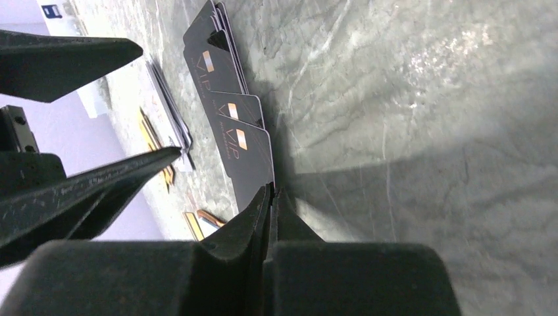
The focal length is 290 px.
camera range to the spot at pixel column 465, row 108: 3 in
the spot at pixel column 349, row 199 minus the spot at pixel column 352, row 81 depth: 1 in
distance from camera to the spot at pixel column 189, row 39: 7 in
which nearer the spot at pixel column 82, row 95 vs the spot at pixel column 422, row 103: the spot at pixel column 422, row 103
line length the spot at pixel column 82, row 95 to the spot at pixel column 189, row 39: 20 in
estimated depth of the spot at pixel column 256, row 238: 3 in
